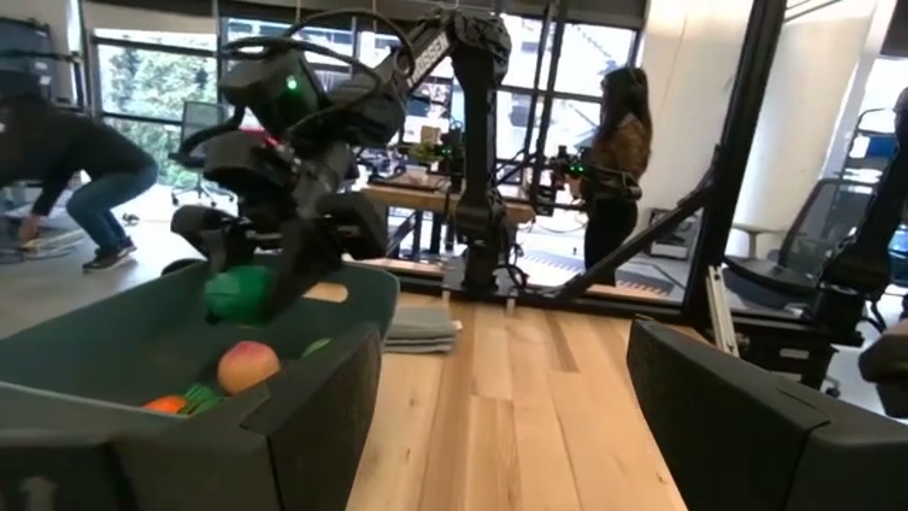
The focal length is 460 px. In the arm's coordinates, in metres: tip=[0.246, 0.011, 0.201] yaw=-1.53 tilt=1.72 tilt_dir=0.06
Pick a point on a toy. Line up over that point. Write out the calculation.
Toy: at (239, 290)
Spot straight below the gripper: below the image
Offset right in the image ≈ -0.166 m
Offset up in the image ≈ 0.223 m
Image right, in the arm's axes = (cos(yaw), sin(yaw)) = (cos(-1.53), sin(-1.53)) = (0.041, -0.999)
Image up, in the arm's axes = (-sin(yaw), cos(yaw)) = (0.999, 0.041)
Move = offset right × image right + offset up × image up = -0.166 × (0.041, -0.999) + 0.223 × (0.999, 0.041) = (0.216, 0.175) m
Goal = tip + move = (0.246, 0.011) + (0.216, 0.175) = (0.462, 0.186) m
Distance to move = √(0.216² + 0.175²) = 0.278 m
Lined up already (within 0.02 m)? 0.278 ≥ 0.02, so no
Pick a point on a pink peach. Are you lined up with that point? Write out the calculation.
Pink peach: at (250, 365)
Spot straight below the gripper: below the image
Offset right in the image ≈ -0.178 m
Offset up in the image ≈ 0.276 m
Image right, in the arm's axes = (cos(yaw), sin(yaw)) = (cos(-1.53), sin(-1.53)) = (0.041, -0.999)
Image up, in the arm's axes = (-sin(yaw), cos(yaw)) = (0.999, 0.041)
Move = offset right × image right + offset up × image up = -0.178 × (0.041, -0.999) + 0.276 × (0.999, 0.041) = (0.268, 0.189) m
Goal = tip + move = (0.246, 0.011) + (0.268, 0.189) = (0.514, 0.200) m
Distance to move = √(0.268² + 0.189²) = 0.328 m
Lined up (within 0.02 m)? 0.328 ≥ 0.02, so no
